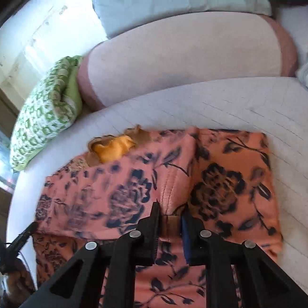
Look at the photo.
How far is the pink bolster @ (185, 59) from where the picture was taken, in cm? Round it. Looks like 34 centimeters.
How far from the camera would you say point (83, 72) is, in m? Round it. Looks like 0.41 meters.
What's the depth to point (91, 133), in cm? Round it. Estimated at 36 centimeters.
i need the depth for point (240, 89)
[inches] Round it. 10 inches from the camera.
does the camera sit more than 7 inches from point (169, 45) Yes
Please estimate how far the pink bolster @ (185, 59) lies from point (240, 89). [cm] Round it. About 18 centimeters apart.
